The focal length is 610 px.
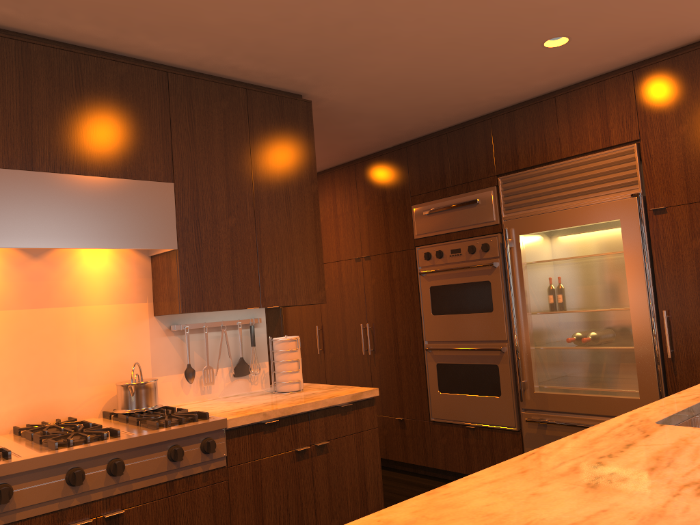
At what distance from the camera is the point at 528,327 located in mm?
3881

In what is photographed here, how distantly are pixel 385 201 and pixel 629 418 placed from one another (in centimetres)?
313

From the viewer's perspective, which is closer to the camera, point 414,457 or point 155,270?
point 155,270

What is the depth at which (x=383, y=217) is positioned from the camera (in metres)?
4.88

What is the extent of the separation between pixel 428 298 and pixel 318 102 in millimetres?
1687

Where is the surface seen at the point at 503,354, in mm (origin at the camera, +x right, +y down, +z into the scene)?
(1022, 613, 4039)

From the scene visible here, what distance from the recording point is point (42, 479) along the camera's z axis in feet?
6.78

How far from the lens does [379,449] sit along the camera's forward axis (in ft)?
10.2

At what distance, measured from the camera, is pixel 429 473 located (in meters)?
4.68

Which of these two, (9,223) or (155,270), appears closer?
(9,223)

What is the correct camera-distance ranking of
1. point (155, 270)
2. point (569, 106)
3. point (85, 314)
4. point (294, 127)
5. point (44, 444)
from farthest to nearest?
point (569, 106) → point (294, 127) → point (155, 270) → point (85, 314) → point (44, 444)

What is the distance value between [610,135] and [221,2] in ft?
7.58

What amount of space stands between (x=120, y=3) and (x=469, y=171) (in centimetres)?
258

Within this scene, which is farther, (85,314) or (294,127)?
(294,127)

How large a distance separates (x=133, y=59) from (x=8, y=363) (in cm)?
148

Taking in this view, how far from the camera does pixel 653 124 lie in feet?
10.9

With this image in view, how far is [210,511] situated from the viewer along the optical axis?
2472 millimetres

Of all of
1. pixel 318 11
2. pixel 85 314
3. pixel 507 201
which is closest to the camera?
pixel 318 11

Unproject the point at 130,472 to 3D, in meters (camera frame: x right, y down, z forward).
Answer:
(-0.82, 0.78, 2.26)

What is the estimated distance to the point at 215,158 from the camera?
3056 mm

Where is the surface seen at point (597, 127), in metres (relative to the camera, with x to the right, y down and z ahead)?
(1.45, -0.79, 3.56)

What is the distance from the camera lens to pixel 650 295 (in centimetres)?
332

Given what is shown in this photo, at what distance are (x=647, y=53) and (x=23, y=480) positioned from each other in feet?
11.6
